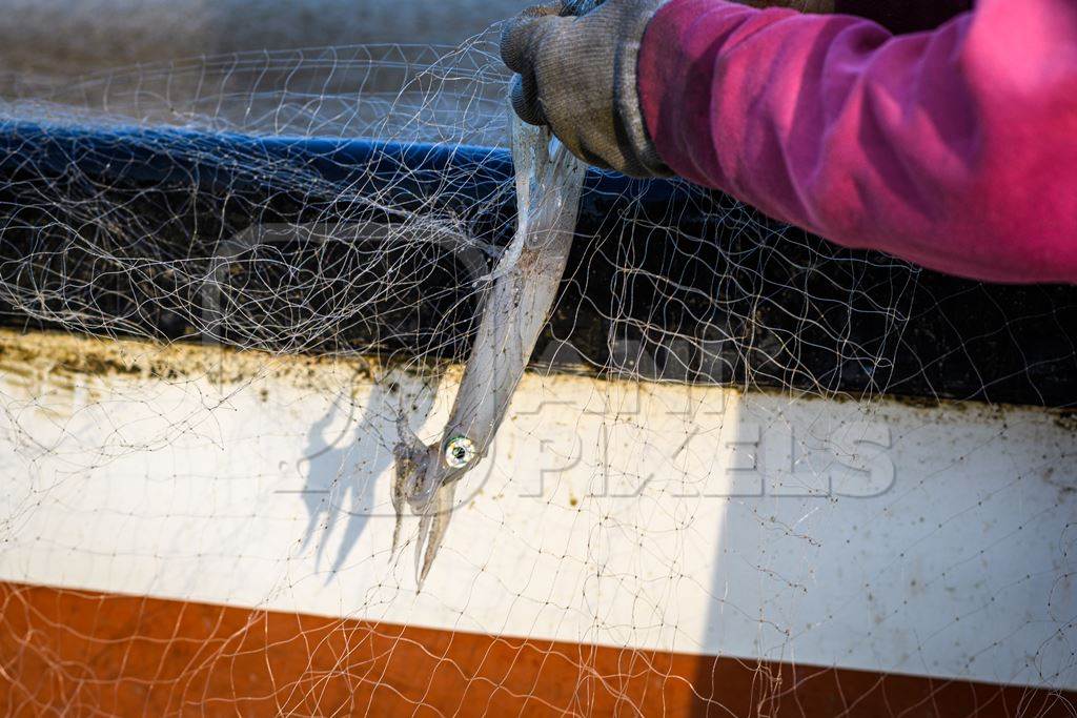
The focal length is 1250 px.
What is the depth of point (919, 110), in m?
0.482
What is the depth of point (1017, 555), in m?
0.816
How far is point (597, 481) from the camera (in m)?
0.830
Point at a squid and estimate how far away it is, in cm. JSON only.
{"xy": [495, 339], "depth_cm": 73.0}
